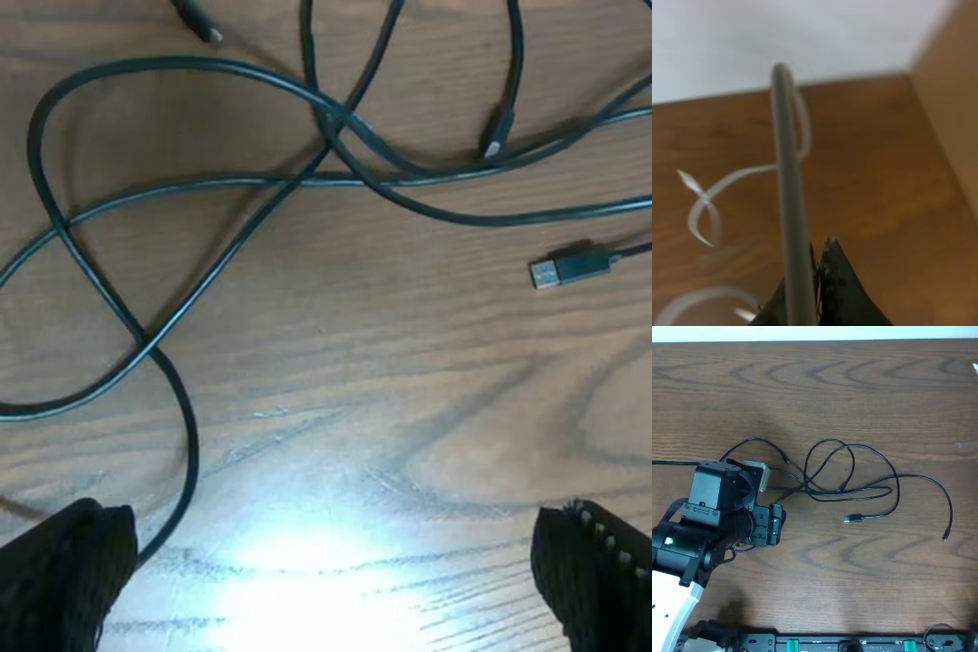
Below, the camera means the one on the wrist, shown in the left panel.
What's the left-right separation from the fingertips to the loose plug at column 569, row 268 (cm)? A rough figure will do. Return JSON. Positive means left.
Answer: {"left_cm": -12}
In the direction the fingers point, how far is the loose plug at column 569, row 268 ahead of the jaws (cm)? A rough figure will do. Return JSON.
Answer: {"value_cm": 21}
